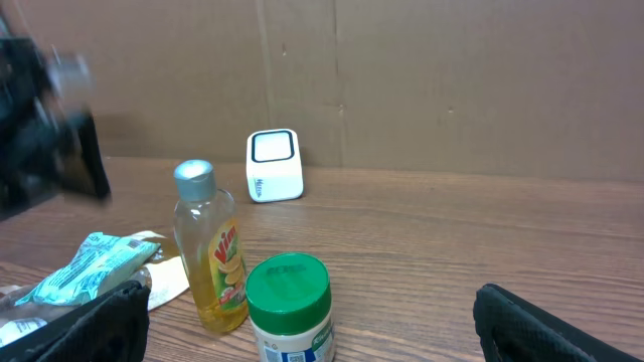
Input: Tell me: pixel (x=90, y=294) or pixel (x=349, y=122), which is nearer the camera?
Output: Pixel (x=90, y=294)
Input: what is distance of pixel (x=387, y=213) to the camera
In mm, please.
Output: 484 millimeters
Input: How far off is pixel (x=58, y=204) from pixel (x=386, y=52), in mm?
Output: 651 millimeters
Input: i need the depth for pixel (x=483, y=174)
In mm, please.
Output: 578 millimeters
